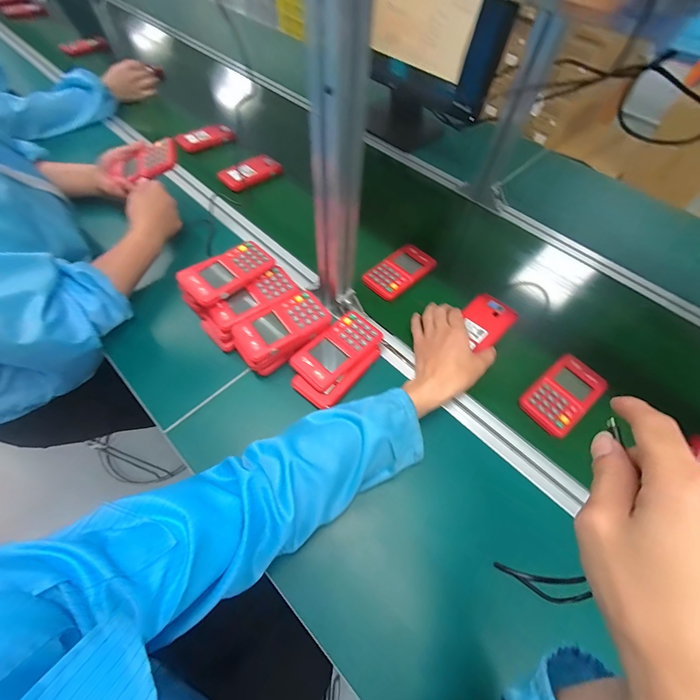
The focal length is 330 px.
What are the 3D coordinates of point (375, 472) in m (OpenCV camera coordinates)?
(0.030, 0.146, 0.395)

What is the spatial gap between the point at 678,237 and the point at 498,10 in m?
0.555

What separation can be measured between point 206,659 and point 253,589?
88 mm

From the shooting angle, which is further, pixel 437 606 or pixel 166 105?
pixel 166 105

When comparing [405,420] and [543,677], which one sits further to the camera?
[405,420]

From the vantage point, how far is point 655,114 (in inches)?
41.56

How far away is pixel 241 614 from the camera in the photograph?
1.522ft

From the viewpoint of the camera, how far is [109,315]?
1.559 ft

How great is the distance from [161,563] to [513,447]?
424 millimetres

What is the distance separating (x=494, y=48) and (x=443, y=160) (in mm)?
281

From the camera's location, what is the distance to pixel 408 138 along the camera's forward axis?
34.50 inches

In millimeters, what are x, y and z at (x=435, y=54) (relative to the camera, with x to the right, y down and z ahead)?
(171, -592, 667)

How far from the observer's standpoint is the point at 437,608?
0.378m

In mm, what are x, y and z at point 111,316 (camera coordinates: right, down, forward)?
(-344, -48, 478)

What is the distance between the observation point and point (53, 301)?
411mm

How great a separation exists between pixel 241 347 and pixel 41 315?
0.230 m

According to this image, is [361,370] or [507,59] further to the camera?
[507,59]

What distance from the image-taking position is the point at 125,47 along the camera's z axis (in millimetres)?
1577

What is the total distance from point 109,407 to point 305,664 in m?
0.552

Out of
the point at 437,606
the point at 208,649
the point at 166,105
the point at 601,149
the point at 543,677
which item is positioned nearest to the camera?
the point at 543,677

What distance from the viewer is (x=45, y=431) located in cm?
60.2

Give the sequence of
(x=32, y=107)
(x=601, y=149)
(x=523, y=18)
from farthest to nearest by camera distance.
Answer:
(x=601, y=149)
(x=32, y=107)
(x=523, y=18)

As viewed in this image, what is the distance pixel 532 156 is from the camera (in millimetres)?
799
